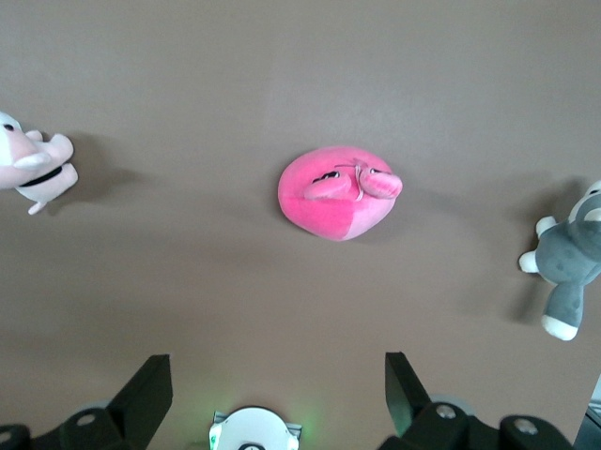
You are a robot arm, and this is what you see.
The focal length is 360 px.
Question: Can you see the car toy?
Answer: Nope.

Question: Does the photo show a pink toy?
Answer: Yep.

